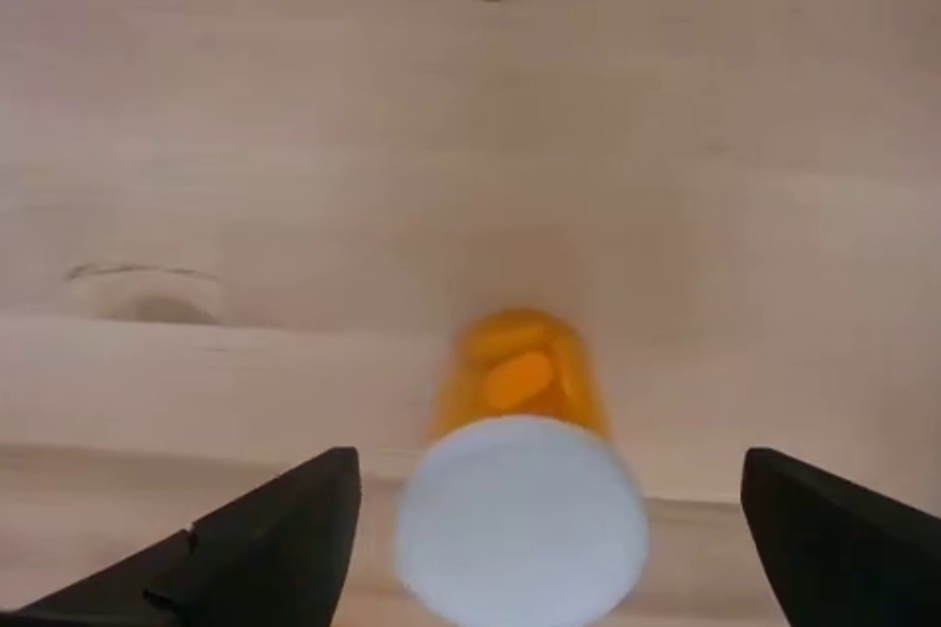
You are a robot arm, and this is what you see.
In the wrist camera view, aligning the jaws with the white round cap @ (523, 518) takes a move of 0.6 cm to the left and 0.7 cm down.
